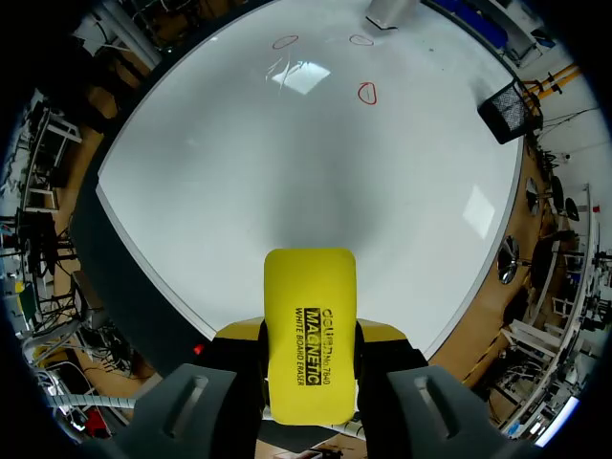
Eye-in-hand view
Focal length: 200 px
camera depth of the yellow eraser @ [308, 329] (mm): 87
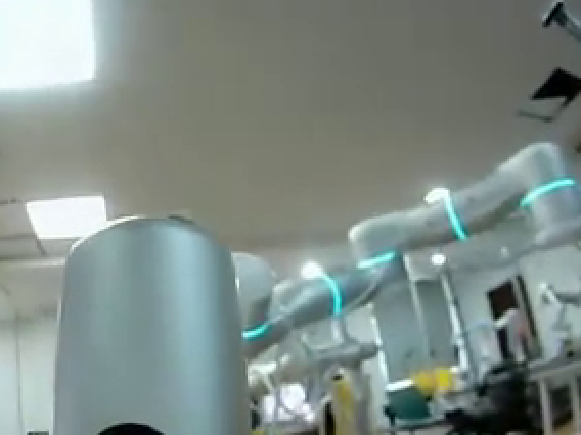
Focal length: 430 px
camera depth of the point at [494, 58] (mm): 2638
